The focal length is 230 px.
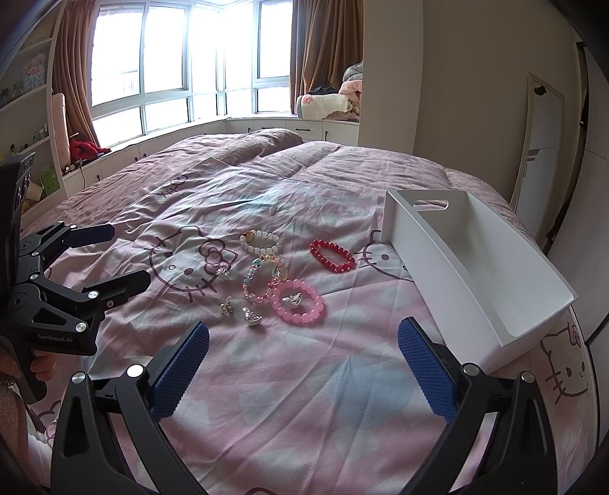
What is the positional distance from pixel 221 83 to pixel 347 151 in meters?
2.710

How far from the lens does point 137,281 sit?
13.3cm

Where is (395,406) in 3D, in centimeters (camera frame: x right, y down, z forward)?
(8.9, 14.9, 18.0)

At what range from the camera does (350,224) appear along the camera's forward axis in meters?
0.435

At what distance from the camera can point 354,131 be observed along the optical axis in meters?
1.647

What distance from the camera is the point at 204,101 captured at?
2366 millimetres

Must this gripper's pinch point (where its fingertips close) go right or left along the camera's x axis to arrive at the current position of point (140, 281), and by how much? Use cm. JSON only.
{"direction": "left", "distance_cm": 11.7}

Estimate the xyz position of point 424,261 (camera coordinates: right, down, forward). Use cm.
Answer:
(15.8, 1.0, 28.0)

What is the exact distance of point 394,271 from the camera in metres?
0.342

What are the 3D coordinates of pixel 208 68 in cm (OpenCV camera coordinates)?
(-124.7, -241.0, 214.0)

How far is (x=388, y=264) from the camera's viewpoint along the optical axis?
0.355m

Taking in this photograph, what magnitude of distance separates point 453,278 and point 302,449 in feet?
0.732

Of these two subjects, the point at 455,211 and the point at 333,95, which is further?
the point at 333,95

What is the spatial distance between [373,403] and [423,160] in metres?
1.004

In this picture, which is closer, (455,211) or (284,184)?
(455,211)

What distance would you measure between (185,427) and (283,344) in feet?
0.492

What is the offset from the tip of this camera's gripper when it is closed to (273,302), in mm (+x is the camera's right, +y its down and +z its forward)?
(-43, 30, 184)

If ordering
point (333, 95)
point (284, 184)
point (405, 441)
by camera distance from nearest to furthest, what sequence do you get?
point (405, 441)
point (284, 184)
point (333, 95)

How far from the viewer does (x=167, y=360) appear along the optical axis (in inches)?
2.88

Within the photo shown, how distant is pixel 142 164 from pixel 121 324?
1.027 m

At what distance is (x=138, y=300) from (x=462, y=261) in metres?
0.527

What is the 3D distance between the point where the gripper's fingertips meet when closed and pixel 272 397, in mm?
133

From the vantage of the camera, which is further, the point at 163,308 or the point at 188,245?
the point at 188,245

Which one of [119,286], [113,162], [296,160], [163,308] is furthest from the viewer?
[113,162]

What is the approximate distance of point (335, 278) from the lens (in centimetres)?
34.3

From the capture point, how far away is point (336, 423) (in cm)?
17.5

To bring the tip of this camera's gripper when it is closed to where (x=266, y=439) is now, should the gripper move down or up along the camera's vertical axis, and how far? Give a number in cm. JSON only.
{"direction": "down", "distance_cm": 13.3}
